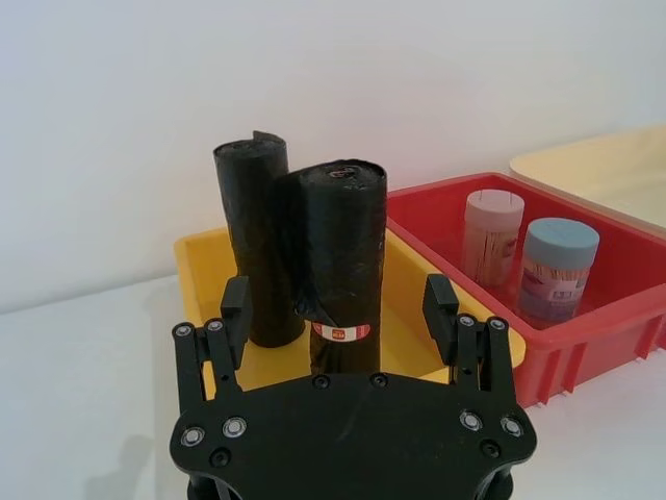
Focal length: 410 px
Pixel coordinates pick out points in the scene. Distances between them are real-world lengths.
If I drew a straight line from the point at (449, 455) to the point at (128, 443), how long would it be? Reply in plain English.
=> 25.0 cm or so.
which is nearer, the point at (196, 86) or the point at (394, 178)
Reply in plain English.
=> The point at (196, 86) is closer.
Tell me the distance between the point at (565, 88) and the point at (394, 178). Reply in plain English.
=> Just about 31.4 cm.
How much farther from the viewer is the point at (565, 88) than the point at (128, 443)? Reply in plain English.
=> The point at (565, 88) is 32.1 cm farther back.
I want to know how far the point at (146, 164) is from the camera. Reply in plain English.
=> Somewhere near 39.2 cm.
Depth-wise, the point at (613, 433) or the point at (449, 455): which comes first? Reply in plain English.
=> It looks like the point at (449, 455) is nearer.
Could you work out the distance between the point at (146, 164) and the point at (196, 86)? Reply in plain English.
=> Best guess: 8.8 cm.
